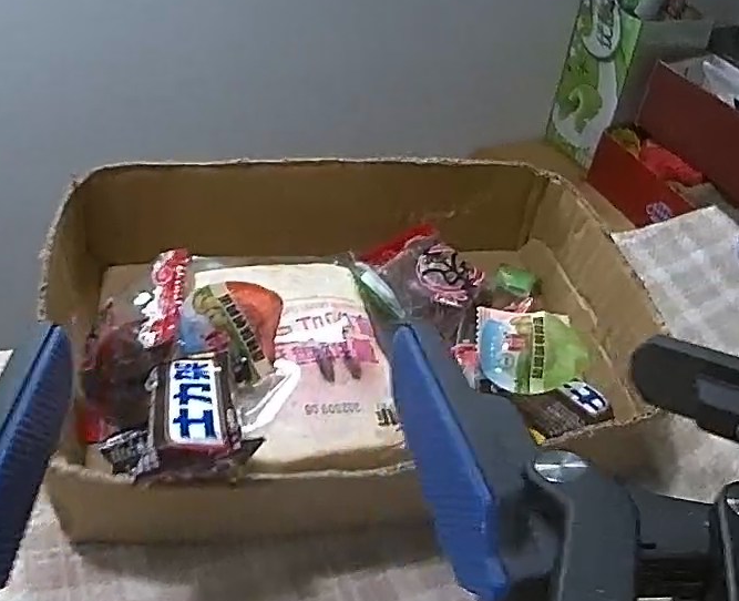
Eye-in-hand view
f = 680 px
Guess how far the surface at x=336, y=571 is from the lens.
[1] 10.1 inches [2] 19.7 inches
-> 1
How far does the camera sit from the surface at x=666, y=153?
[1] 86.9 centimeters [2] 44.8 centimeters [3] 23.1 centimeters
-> 1
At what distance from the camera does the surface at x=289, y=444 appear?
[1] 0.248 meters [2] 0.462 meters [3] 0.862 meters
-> 1
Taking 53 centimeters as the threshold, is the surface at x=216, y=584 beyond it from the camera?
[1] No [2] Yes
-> 1
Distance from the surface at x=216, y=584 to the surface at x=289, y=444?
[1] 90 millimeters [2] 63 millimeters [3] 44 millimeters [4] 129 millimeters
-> 2
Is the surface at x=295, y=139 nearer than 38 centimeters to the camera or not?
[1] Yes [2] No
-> 2
